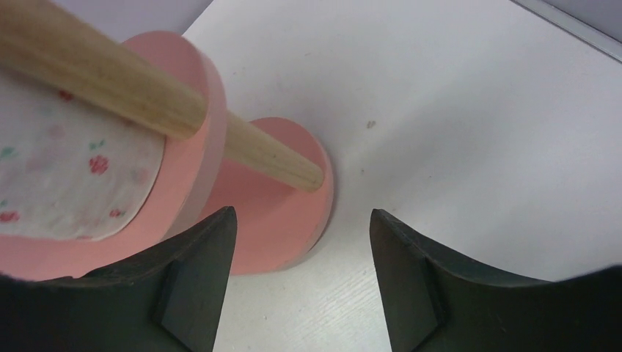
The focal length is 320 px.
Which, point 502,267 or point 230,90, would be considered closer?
point 502,267

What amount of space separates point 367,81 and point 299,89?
0.09 meters

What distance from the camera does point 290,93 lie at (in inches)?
16.14

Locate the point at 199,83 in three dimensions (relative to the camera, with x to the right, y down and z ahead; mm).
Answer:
(-66, -55, 191)

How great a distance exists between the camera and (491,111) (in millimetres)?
294

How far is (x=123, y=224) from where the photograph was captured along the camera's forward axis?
0.18 m

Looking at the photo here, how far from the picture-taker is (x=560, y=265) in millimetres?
243

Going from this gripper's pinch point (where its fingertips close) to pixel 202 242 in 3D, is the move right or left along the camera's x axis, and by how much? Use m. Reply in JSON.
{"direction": "left", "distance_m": 0.030}

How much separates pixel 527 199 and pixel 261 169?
0.727 ft

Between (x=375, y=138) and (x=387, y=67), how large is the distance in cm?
8.5

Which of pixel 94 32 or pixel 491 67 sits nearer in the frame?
pixel 94 32

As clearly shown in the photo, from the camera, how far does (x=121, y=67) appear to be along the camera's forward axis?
0.454ft

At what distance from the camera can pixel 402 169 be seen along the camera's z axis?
0.32 meters

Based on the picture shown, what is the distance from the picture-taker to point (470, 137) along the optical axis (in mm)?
297

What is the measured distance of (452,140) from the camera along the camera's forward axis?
0.30m

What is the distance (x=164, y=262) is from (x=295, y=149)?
27.6cm

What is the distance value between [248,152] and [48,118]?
11.5 centimetres

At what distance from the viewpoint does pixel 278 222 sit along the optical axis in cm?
33.7

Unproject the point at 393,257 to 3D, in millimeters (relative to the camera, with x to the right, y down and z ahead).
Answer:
(28, 27, 107)

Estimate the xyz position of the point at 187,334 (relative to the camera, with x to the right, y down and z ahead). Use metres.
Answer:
(-0.033, 0.044, 0.087)

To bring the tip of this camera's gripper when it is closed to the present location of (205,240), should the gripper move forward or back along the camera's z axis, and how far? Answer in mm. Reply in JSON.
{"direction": "back", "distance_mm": 47}

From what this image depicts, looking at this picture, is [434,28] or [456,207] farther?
[434,28]

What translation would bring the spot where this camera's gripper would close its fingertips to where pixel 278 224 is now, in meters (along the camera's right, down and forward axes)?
(-0.029, 0.033, 0.187)

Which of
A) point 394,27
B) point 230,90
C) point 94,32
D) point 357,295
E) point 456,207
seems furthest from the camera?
point 230,90

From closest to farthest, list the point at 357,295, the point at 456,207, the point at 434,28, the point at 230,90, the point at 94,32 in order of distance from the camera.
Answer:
the point at 94,32 < the point at 456,207 < the point at 357,295 < the point at 434,28 < the point at 230,90

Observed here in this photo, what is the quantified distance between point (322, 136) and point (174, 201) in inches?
8.79

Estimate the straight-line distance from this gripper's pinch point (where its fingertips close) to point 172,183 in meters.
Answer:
0.08
